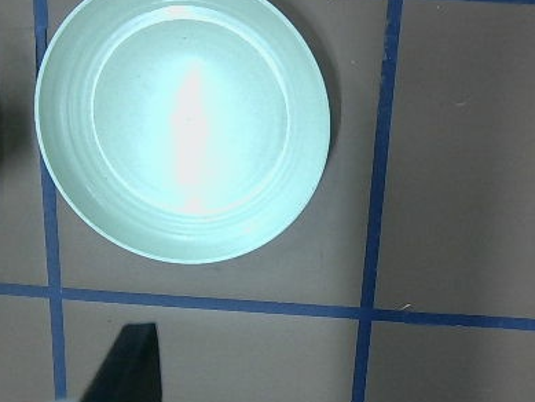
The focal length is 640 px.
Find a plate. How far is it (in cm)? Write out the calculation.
Position in the image: (182, 121)
Edges: (35, 117), (329, 117)
Apparent size = 329 − 35 = 294 px
Physical size ≈ 19.8 cm
Distance = focal length × physical size ÷ apparent size = 640 × 19.8 ÷ 294 = 43.1 cm
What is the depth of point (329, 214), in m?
0.47
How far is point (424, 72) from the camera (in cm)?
43.8
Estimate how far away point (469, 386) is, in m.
0.51
